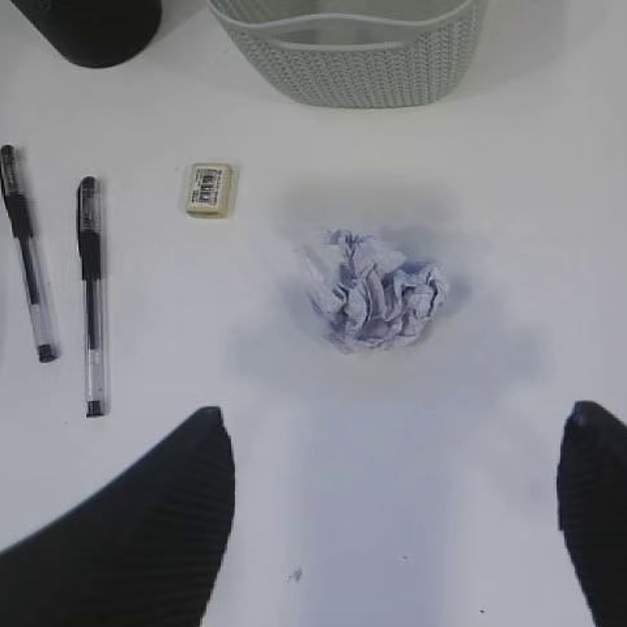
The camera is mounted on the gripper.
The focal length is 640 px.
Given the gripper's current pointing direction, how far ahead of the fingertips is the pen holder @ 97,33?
346 millimeters

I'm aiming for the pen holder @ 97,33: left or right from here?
left

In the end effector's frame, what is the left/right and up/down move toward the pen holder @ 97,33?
179 millimeters left / 51 millimeters up

